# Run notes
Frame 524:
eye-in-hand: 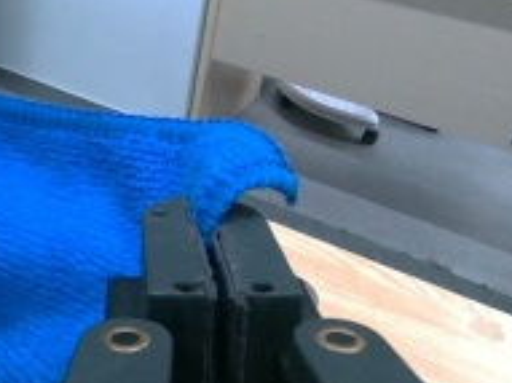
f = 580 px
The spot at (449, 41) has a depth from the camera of 1.40 meters.
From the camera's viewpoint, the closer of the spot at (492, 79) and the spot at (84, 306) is the spot at (84, 306).
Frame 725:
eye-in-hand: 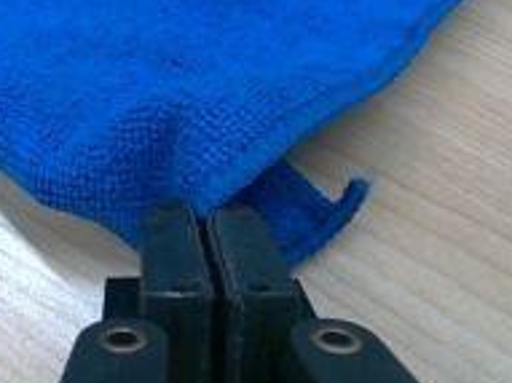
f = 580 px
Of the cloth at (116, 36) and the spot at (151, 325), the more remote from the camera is the cloth at (116, 36).
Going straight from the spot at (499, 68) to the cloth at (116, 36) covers 0.11 meters.
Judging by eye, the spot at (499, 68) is 0.18 meters from the camera.
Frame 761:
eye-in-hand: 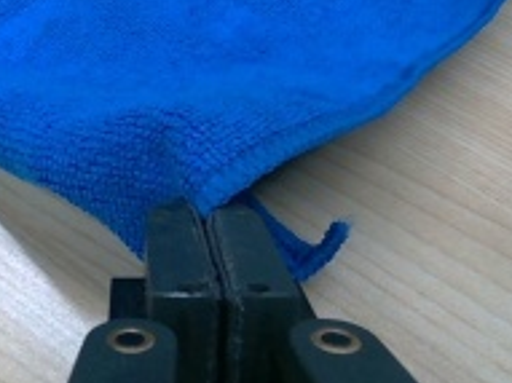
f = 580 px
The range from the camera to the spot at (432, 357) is 0.14 meters.
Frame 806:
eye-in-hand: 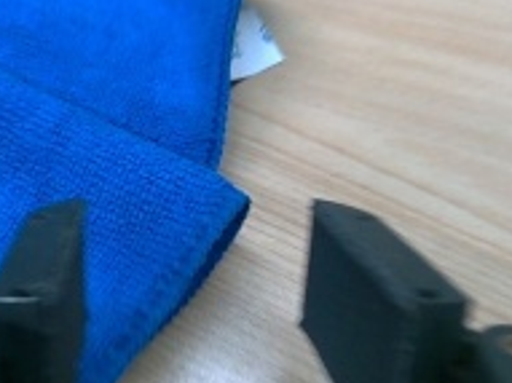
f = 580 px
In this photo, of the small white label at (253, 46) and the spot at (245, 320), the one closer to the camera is the spot at (245, 320).
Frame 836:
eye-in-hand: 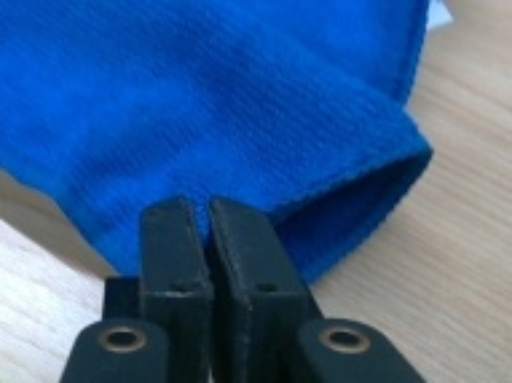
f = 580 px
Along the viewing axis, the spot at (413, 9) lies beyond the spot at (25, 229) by 0.04 meters.
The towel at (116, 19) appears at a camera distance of 0.16 meters.
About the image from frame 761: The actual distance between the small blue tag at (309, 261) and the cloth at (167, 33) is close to 0.09 meters.
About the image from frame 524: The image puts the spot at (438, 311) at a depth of 0.49 meters.
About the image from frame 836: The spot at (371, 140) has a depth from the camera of 0.12 meters.
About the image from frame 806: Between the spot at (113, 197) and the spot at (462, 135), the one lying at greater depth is the spot at (462, 135).
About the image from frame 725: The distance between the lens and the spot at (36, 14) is 0.16 meters.
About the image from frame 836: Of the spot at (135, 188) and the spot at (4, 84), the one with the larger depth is the spot at (4, 84).
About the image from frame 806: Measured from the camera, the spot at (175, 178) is 0.12 meters away.
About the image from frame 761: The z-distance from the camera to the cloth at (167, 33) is 0.18 meters.
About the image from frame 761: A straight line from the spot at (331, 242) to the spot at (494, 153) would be 0.06 meters long.
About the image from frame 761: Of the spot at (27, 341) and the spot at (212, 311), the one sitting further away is the spot at (27, 341).
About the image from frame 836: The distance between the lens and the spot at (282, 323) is 0.08 meters.
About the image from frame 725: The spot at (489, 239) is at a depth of 0.14 meters.
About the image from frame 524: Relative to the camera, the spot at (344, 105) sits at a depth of 2.02 meters.
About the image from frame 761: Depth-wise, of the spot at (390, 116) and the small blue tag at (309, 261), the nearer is the small blue tag at (309, 261).
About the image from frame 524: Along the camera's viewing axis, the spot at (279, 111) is 2.15 meters out.
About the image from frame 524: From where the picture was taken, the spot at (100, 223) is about 0.12 meters away.
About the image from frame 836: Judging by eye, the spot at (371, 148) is 0.12 meters from the camera.
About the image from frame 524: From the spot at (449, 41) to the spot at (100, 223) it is 1.40 meters.
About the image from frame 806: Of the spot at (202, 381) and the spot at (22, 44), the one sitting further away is the spot at (22, 44).
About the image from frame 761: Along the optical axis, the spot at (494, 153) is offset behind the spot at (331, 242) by 0.03 meters.
